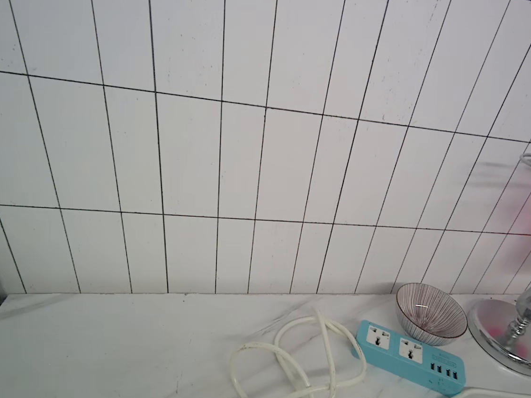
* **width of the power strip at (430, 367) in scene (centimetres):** 5.5
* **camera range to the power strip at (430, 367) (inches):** 17.8
